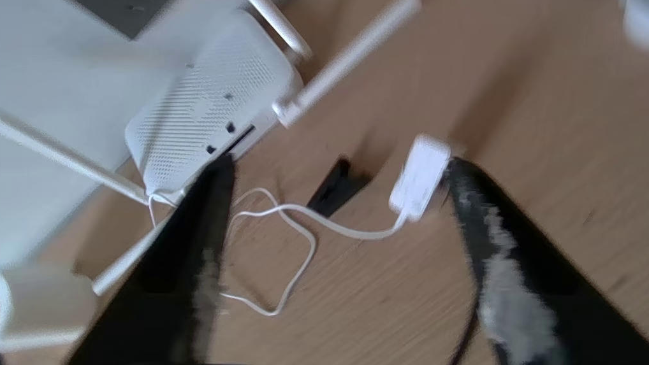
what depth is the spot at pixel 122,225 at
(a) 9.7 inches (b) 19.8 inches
b

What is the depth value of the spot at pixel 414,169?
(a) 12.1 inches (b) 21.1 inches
a

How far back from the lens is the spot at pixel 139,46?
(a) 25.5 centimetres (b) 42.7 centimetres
b

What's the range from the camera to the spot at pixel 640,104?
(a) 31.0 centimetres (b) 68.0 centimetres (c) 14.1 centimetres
a

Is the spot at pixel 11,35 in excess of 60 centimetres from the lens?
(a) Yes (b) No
b

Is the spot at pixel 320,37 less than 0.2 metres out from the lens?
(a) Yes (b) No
b

